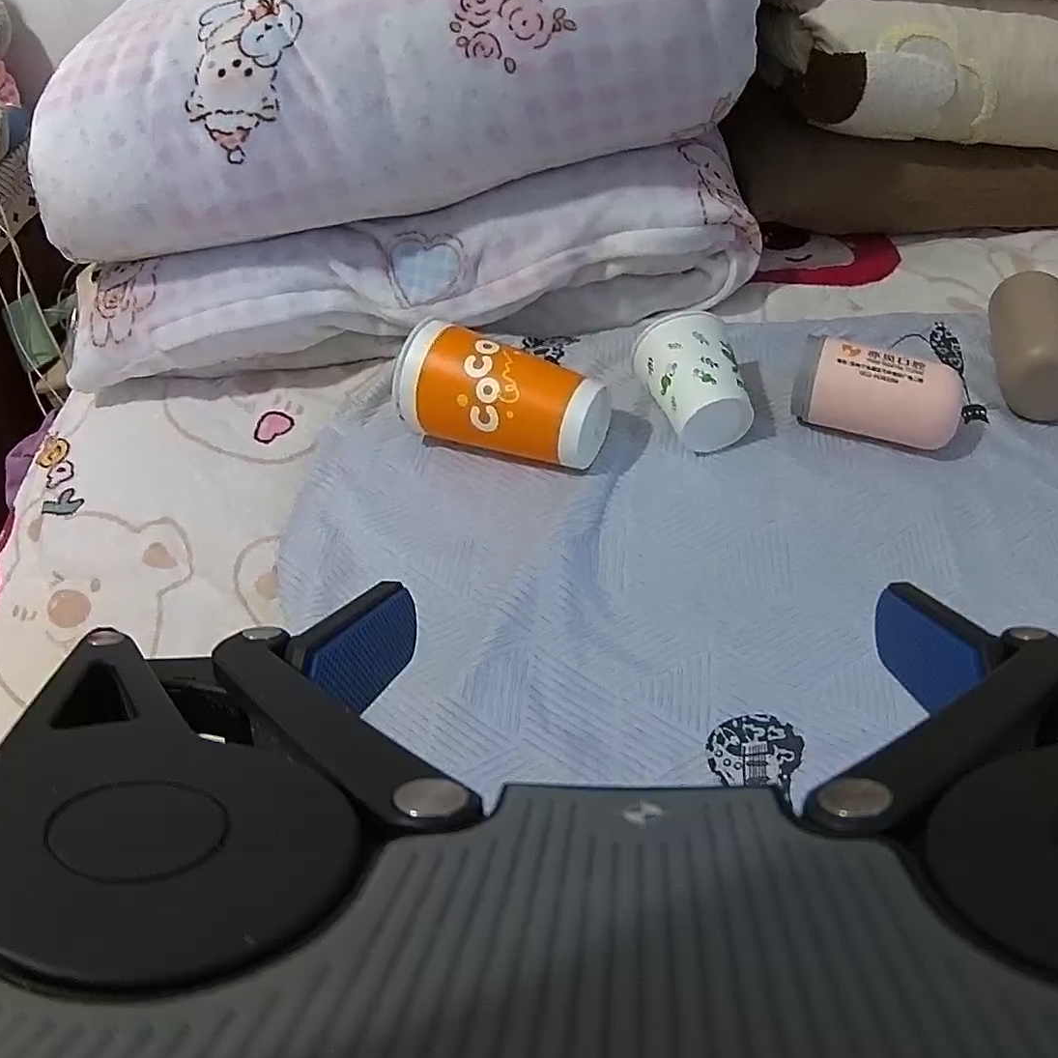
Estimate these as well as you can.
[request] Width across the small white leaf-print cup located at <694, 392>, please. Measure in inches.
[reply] About 2.4in across.
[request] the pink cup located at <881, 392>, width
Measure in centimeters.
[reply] 6.3cm wide.
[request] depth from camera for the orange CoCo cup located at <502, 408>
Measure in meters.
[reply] Somewhere near 0.464m.
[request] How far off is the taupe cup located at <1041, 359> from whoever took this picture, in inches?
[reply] Looks like 17.9in.
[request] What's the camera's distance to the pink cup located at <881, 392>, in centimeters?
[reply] Maybe 45.8cm.
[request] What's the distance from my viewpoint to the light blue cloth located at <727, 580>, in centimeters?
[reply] 42.5cm, roughly.
